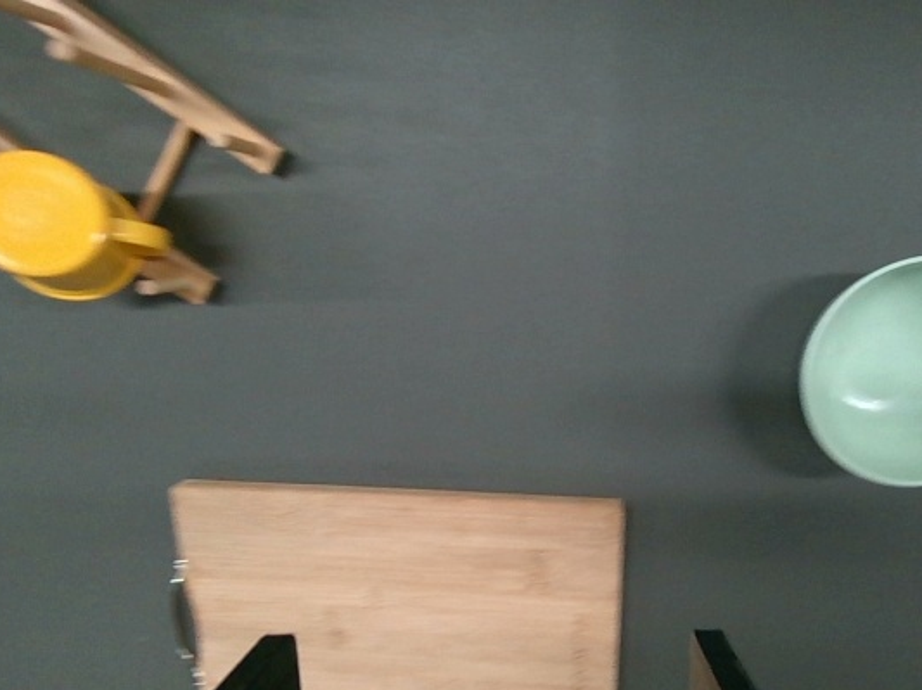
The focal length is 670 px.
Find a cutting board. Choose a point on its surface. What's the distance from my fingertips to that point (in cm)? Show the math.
Where the fingertips would meet: at (497, 675), depth ≈ 16.4 cm
Cutting board: at (452, 618), depth ≈ 49.5 cm
Forward = object depth − fingertip depth = 49.5 − 16.4 = 33.1 cm
Right of the fingertips ≈ -5.4 cm
Down from the fingertips ≈ 8.3 cm
Straight-line distance = √(forward² + right² + down²) = √(33.1² + (-5.4)² + 8.3²) = 34.5 cm
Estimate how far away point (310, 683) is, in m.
0.524
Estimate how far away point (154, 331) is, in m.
0.473
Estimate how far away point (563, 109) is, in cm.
41.1
